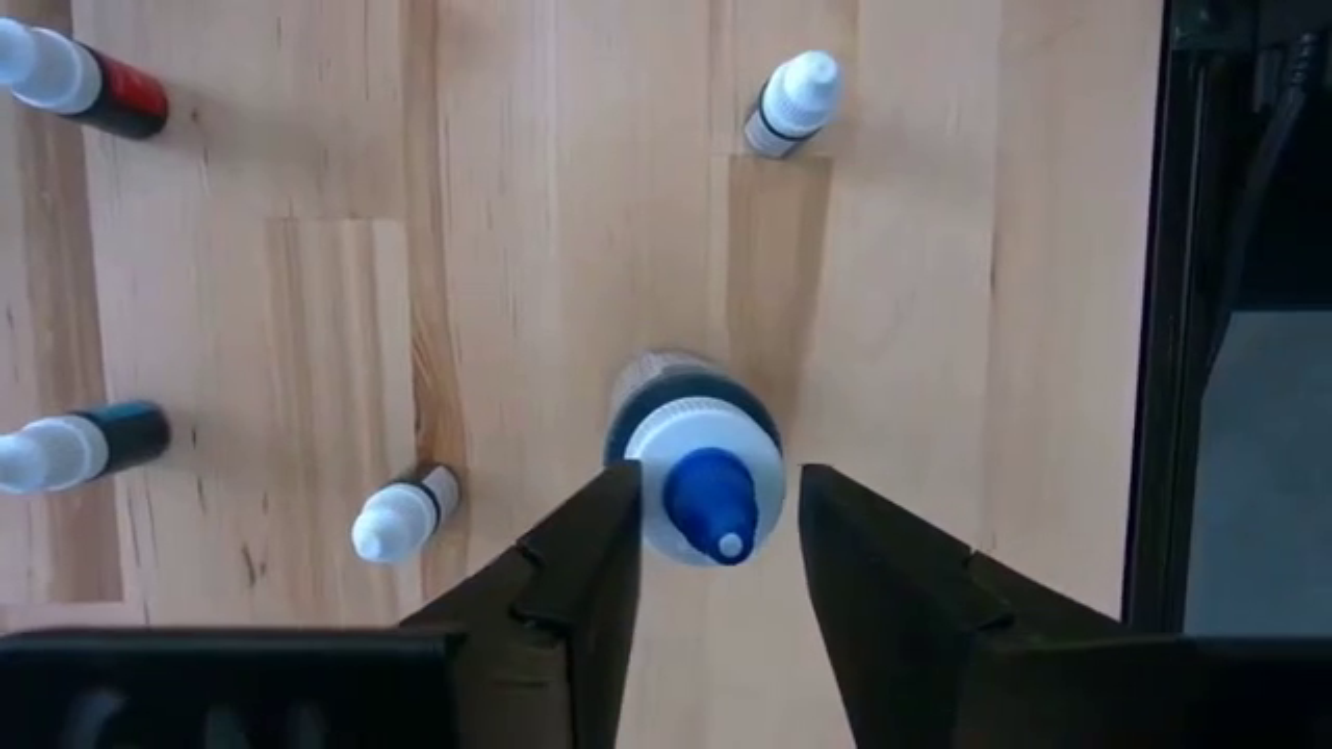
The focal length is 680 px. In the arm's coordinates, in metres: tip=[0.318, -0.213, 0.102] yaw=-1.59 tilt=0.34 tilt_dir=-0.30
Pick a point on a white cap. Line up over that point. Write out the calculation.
White cap: at (650, 450)
Where the gripper would land: (732, 498)
Offset right in the picture ≈ -0.013 m
Offset up in the picture ≈ 0.008 m
Picture right, in the arm's axes = (cos(yaw), sin(yaw)) = (cos(-1.59), sin(-1.59)) = (-0.019, -1.000)
Picture up, in the arm's axes = (-sin(yaw), cos(yaw)) = (1.000, -0.019)
Move = offset right * picture right + offset up * picture up = -0.013 * (-0.019, -1.000) + 0.008 * (1.000, -0.019) = (0.008, 0.013) m
Target = tip + move = (0.318, -0.213) + (0.008, 0.013) = (0.326, -0.200) m
Length of the move = sqrt(0.008^2 + 0.013^2) = 0.015 m
Lined up before moving (within 0.02 m)? 0.015 < 0.02, so yes
